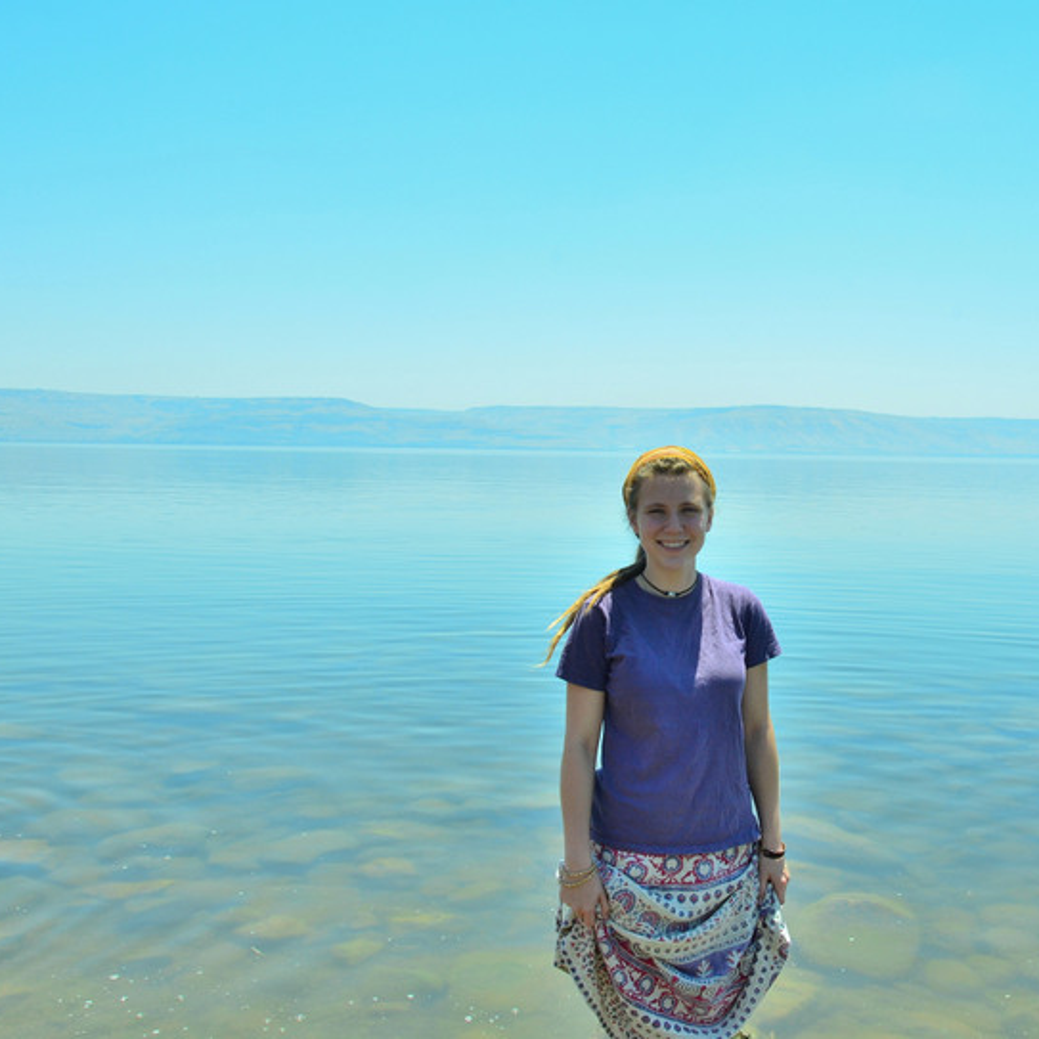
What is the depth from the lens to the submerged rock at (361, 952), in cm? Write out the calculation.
Edge pixels: (335, 958), (383, 942)
True span parallel to the image plane: about 24.2 cm
Apparent span = sqrt((383 - 335)^2 + (958 - 942)^2) = 51 px
Focal length: about 1190 px
Distance from the camera = focal length * true span / apparent span = 1190 * 24.2 / 51 = 564.7 cm
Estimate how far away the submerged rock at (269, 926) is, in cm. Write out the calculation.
Edge pixels: (237, 932), (309, 923)
True span parallel to the image plane: about 35.6 cm
Apparent span = sqrt((309 - 237)^2 + (932 - 923)^2) = 73 px
Distance from the camera = focal length * true span / apparent span = 1190 * 35.6 / 73 = 580.3 cm
